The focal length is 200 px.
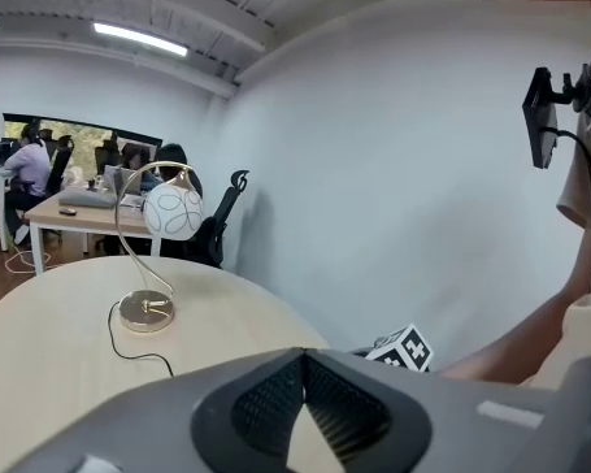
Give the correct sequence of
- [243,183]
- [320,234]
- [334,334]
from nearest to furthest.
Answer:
[334,334], [320,234], [243,183]

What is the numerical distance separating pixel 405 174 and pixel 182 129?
375.6 centimetres

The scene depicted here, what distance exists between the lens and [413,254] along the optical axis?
71.5cm

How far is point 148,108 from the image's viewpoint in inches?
102.33

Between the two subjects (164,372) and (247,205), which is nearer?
(164,372)

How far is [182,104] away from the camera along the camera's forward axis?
9.431 feet

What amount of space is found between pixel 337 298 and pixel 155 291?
79.5 centimetres

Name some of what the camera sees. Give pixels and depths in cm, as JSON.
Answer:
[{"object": "lamp", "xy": [169, 215], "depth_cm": 35.2}]

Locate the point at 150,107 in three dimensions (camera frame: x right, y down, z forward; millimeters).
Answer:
(-2440, -2238, 2602)

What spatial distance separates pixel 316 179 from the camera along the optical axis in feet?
3.882

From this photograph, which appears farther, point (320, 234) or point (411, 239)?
point (320, 234)

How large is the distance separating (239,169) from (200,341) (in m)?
1.926

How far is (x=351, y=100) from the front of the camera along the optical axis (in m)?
1.053

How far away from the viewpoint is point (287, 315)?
699mm

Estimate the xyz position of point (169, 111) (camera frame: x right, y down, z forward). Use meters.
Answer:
(-2.165, -2.213, 2.807)

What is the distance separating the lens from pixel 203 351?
1.352 feet

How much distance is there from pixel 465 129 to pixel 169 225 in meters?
1.046

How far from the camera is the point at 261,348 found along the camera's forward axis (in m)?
0.492
